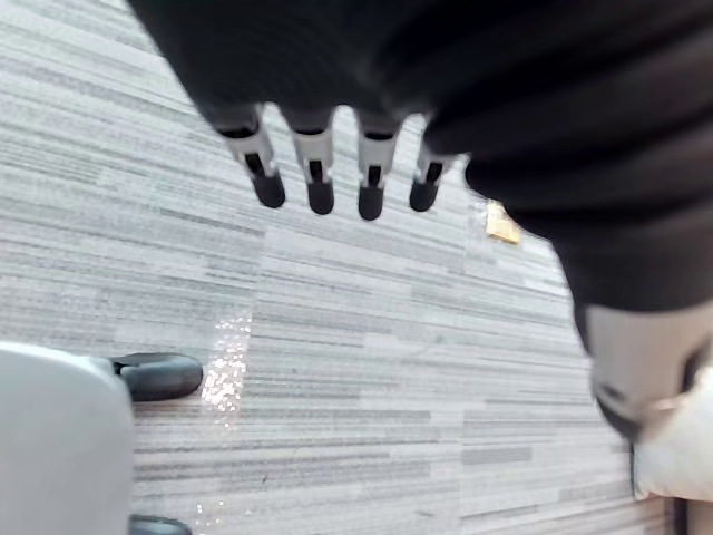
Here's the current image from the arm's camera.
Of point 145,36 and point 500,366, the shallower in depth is point 145,36.
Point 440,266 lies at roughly 0.783 m from the camera.
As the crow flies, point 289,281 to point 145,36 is 0.490 m.
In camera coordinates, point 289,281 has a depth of 0.628 m.
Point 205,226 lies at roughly 0.580 m from the camera.
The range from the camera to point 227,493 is 0.534 m.
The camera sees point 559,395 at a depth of 0.893 m.
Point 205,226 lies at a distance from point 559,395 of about 0.941 m.
